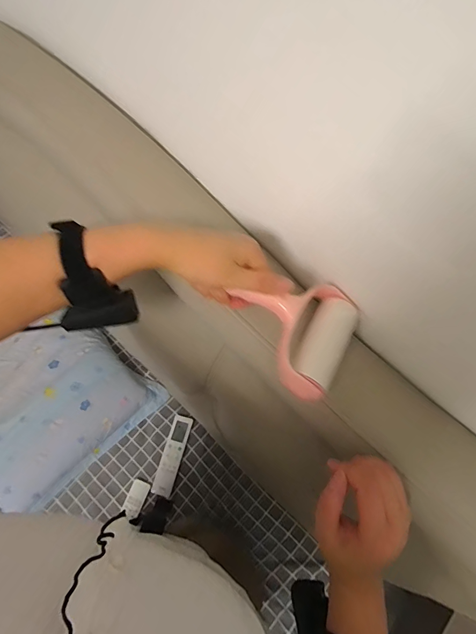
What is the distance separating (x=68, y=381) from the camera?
1.01 metres

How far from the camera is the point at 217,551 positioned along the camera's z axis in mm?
959

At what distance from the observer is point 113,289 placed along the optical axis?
39.7 cm

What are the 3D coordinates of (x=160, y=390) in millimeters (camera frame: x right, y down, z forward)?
(-210, 202, 1066)

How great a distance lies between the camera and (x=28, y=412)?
0.97 metres

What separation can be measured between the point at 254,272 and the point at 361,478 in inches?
8.24

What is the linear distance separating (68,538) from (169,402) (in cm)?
76.8

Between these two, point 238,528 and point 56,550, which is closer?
point 56,550

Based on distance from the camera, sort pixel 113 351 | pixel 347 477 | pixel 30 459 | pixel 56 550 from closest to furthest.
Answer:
pixel 56 550 < pixel 347 477 < pixel 30 459 < pixel 113 351

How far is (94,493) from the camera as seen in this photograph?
0.97 m

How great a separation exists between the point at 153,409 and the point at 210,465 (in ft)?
0.69

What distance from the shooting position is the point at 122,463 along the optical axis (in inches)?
39.61

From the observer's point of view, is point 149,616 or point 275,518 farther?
point 275,518

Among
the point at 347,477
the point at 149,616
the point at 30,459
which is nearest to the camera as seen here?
the point at 149,616

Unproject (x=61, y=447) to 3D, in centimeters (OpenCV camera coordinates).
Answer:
(-42.7, 31.6, 95.5)

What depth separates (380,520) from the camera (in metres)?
0.32

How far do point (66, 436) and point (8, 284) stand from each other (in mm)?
752

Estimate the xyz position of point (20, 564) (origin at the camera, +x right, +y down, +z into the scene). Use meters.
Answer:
(-0.143, 0.163, 0.261)

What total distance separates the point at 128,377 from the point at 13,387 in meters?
0.30

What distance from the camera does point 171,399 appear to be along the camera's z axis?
41.76 inches

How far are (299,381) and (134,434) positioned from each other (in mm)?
781

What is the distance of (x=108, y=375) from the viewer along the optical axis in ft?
3.38
